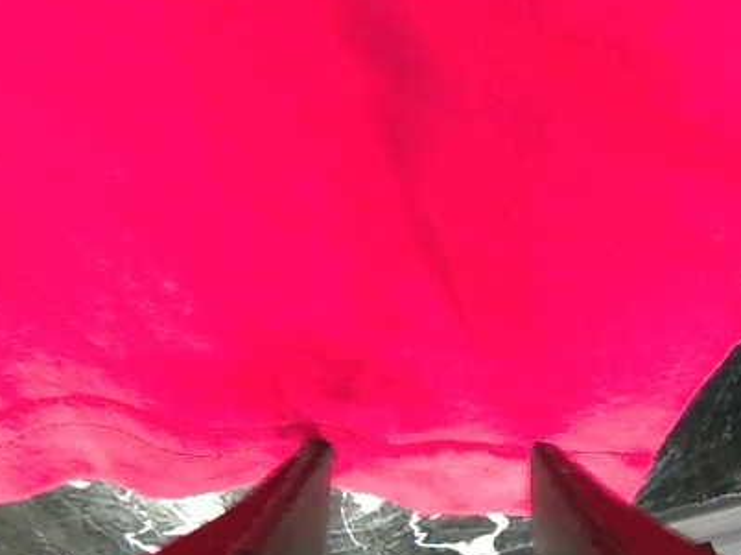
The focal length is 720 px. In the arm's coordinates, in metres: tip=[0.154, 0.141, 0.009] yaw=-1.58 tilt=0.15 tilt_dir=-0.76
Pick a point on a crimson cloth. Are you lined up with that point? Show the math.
Crimson cloth: pixel (435, 194)
Spot straight below the gripper: (427, 452)
Offset right in the image ≈ 0.002 m
Offset up in the image ≈ 0.061 m
Image right, in the arm's axes = (cos(yaw), sin(yaw)) = (cos(-1.58), sin(-1.58)) = (-0.009, -1.000)
Image up, in the arm's axes = (-sin(yaw), cos(yaw)) = (1.000, -0.009)
Move = offset right × image right + offset up × image up = 0.002 × (-0.009, -1.000) + 0.061 × (1.000, -0.009) = (0.061, -0.003) m
Target = tip + move = (0.154, 0.141) + (0.061, -0.003) = (0.215, 0.138) m
Distance to move = √(0.061² + (-0.003)²) = 0.061 m
Lined up (within 0.02 m)? 0.061 ≥ 0.02, so no
